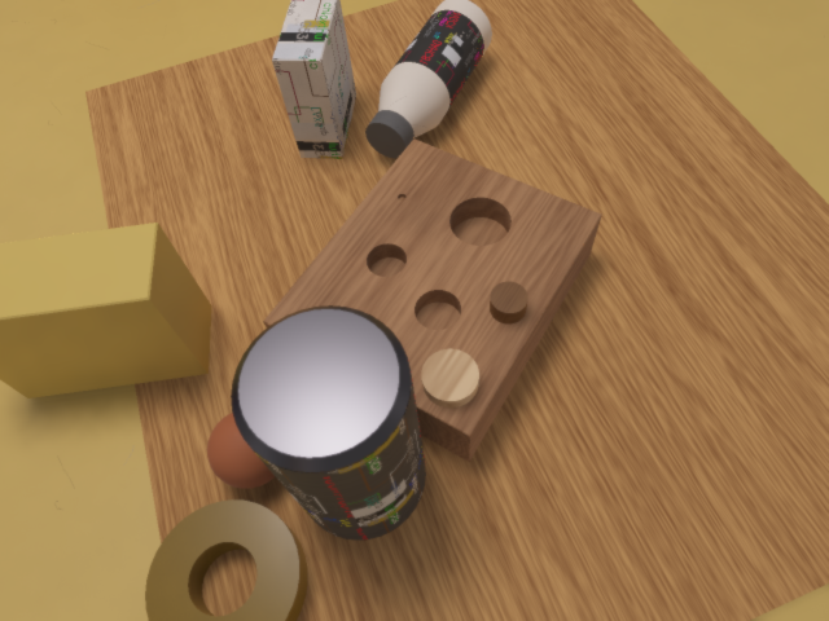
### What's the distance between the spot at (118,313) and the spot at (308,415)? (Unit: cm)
Roughly 13.9 centimetres

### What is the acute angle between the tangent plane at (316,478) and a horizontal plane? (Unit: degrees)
Roughly 89°

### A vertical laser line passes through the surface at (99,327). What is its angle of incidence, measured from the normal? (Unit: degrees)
Roughly 90°

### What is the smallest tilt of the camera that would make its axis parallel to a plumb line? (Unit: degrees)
Roughly 31°

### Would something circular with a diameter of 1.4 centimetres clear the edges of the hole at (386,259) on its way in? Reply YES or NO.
YES

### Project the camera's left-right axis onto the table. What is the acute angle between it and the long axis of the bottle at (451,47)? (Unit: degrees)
Roughly 64°

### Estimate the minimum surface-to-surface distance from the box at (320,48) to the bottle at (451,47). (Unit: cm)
Roughly 1.9 centimetres

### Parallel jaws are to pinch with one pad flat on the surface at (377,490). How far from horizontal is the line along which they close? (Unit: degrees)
Roughly 0°

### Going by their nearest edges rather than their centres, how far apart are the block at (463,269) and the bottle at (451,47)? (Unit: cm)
Roughly 1.1 centimetres

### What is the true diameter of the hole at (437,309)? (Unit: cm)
Roughly 2.5 centimetres

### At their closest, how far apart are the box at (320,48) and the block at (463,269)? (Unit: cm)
Roughly 5.7 centimetres

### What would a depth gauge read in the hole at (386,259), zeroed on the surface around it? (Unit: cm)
Roughly 1.4 centimetres

